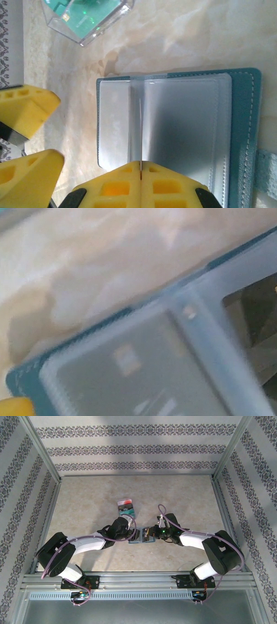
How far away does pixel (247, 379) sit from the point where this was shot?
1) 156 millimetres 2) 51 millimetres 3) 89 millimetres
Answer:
1
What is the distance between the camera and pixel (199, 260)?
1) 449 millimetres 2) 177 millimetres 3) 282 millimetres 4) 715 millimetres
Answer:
2
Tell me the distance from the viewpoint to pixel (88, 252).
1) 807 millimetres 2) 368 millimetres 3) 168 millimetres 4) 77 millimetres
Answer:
3
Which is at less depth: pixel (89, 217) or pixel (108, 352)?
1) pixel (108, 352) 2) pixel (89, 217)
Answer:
1
